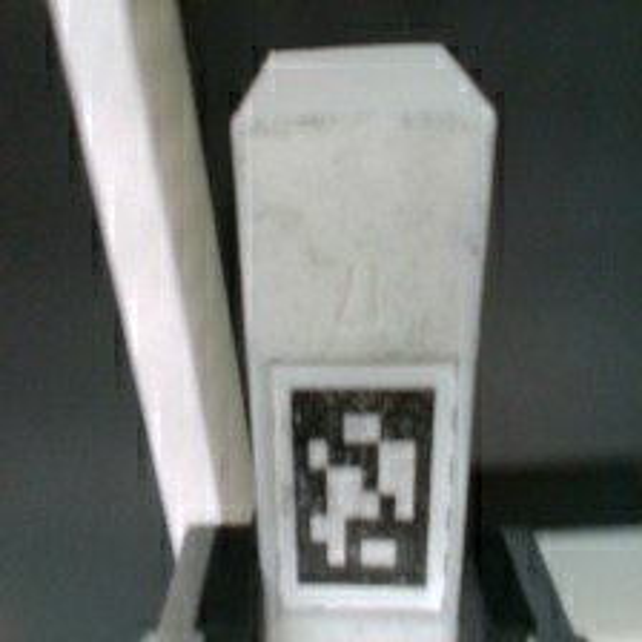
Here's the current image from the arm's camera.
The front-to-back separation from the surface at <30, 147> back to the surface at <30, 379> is 1.0 in.
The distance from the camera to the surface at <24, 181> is 6.7 in.
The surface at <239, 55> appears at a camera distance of 5.7 in.
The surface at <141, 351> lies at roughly 5.6 in from the camera.
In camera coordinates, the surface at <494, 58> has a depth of 5.3 in.
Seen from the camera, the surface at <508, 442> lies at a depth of 6.5 in.
